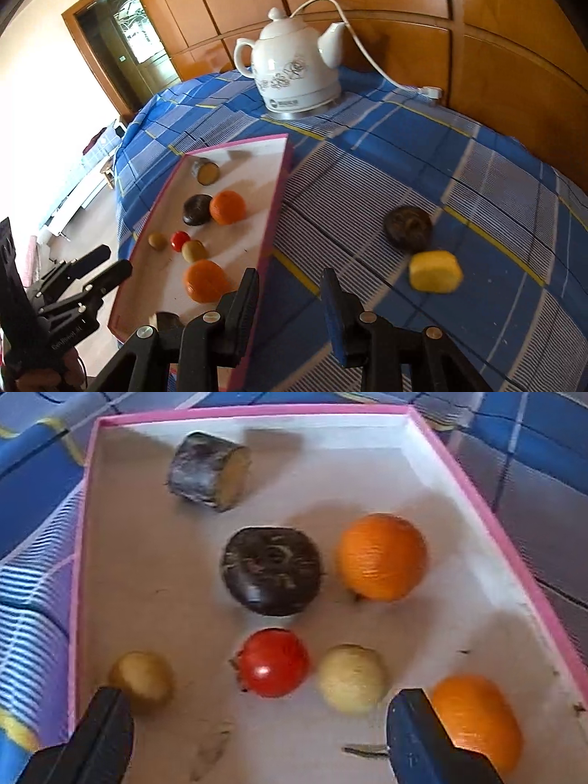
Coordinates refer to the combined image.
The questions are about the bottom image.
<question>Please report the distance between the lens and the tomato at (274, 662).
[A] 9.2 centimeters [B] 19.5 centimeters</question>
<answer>B</answer>
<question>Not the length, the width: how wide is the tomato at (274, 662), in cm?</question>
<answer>2.7 centimeters.</answer>
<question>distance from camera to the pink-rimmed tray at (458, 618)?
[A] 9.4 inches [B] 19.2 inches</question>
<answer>A</answer>
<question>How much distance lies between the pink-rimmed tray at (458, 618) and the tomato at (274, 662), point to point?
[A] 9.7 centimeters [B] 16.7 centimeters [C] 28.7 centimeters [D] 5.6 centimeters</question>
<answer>A</answer>
